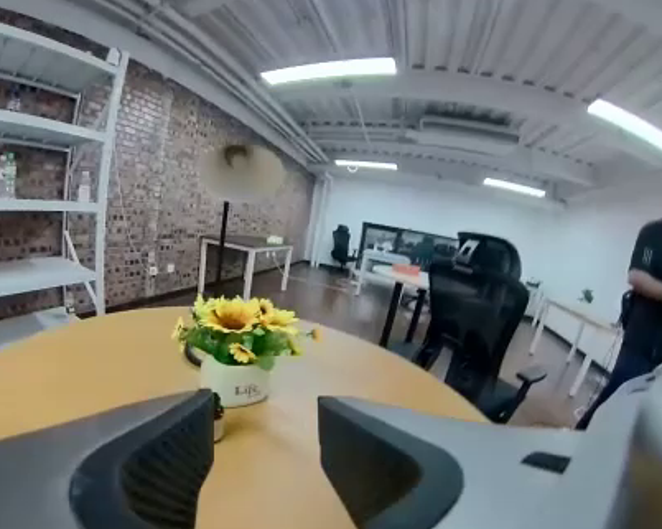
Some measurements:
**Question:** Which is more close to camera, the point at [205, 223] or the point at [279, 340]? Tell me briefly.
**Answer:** the point at [279, 340]

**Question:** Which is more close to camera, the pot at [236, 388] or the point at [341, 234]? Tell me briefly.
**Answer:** the pot at [236, 388]

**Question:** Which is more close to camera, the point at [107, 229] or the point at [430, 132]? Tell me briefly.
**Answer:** the point at [107, 229]

